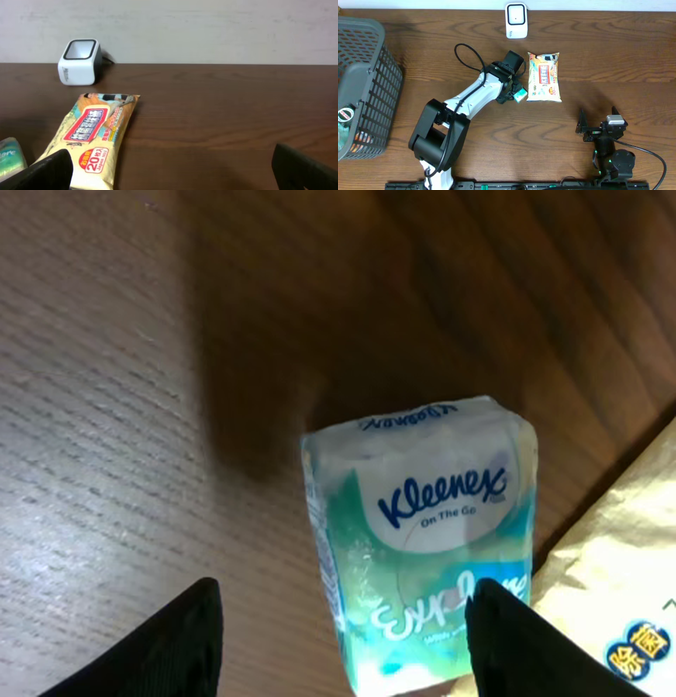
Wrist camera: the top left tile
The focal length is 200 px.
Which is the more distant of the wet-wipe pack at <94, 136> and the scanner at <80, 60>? scanner
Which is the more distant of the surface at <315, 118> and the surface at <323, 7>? surface at <323, 7>
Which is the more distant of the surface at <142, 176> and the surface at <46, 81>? surface at <46, 81>
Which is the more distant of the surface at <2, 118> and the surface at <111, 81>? surface at <111, 81>
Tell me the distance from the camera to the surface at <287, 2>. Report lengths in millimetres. 504
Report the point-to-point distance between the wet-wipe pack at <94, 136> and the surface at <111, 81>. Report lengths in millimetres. 252
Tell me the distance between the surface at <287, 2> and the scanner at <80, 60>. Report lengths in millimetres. 546
